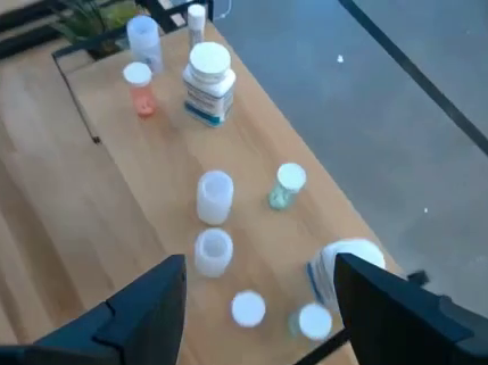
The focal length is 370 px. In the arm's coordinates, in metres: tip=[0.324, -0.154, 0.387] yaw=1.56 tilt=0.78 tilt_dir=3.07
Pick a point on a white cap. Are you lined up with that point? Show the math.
White cap: pixel (248, 303)
Spot straight below the gripper: (225, 337)
Gap right in the picture ~ 0.015 m
Gap up in the picture ~ 0.022 m
Picture right, in the arm's axes = (cos(yaw), sin(yaw)) = (cos(1.56), sin(1.56)) = (0.011, 1.000)
Picture up, in the arm's axes = (-sin(yaw), cos(yaw)) = (-1.000, 0.011)
Move = gap right * picture right + gap up * picture up = 0.015 * (0.011, 1.000) + 0.022 * (-1.000, 0.011) = (-0.022, 0.015) m
Target = tip + move = (0.324, -0.154) + (-0.022, 0.015) = (0.302, -0.139) m
Length of the move = sqrt((-0.022)**2 + 0.015**2) = 0.027 m
Lined up (within 0.02 m)? 0.027 >= 0.02, so no
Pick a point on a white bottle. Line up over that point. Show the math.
White bottle: pixel (209, 77)
Spot straight below the gripper: (225, 337)
Gap right in the picture ~ -0.023 m
Gap up in the picture ~ 0.227 m
Picture right, in the arm's axes = (cos(yaw), sin(yaw)) = (cos(1.56), sin(1.56)) = (0.011, 1.000)
Picture up, in the arm's axes = (-sin(yaw), cos(yaw)) = (-1.000, 0.011)
Move = gap right * picture right + gap up * picture up = -0.023 * (0.011, 1.000) + 0.227 * (-1.000, 0.011) = (-0.227, -0.021) m
Target = tip + move = (0.324, -0.154) + (-0.227, -0.021) = (0.097, -0.175) m
Length of the move = sqrt((-0.227)**2 + (-0.021)**2) = 0.228 m
Lined up before moving (within 0.02 m)? 0.228 >= 0.02, so no
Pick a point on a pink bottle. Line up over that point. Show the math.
Pink bottle: pixel (137, 72)
Spot straight below the gripper: (225, 337)
Gap right in the picture ~ -0.096 m
Gap up in the picture ~ 0.240 m
Picture right, in the arm's axes = (cos(yaw), sin(yaw)) = (cos(1.56), sin(1.56)) = (0.011, 1.000)
Picture up, in the arm's axes = (-sin(yaw), cos(yaw)) = (-1.000, 0.011)
Move = gap right * picture right + gap up * picture up = -0.096 * (0.011, 1.000) + 0.240 * (-1.000, 0.011) = (-0.241, -0.093) m
Target = tip + move = (0.324, -0.154) + (-0.241, -0.093) = (0.083, -0.247) m
Length of the move = sqrt((-0.241)**2 + (-0.093)**2) = 0.258 m
Lined up before moving (within 0.02 m)? 0.258 >= 0.02, so no
